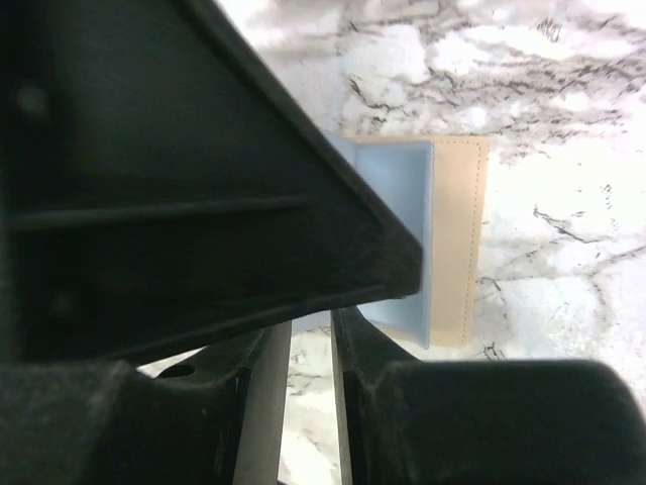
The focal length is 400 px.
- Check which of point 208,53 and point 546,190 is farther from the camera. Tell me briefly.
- That would be point 546,190.
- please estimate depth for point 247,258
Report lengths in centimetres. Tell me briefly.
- 7.6 centimeters, roughly.
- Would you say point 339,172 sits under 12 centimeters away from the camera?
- yes
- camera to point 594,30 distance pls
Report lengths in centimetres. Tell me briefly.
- Depth: 16.7 centimeters.
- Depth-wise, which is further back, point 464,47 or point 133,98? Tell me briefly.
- It would be point 464,47.
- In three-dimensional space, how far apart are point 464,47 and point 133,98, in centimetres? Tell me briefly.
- Looks like 17.2 centimeters.
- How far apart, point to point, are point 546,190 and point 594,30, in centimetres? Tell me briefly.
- Roughly 6.9 centimeters in a straight line.
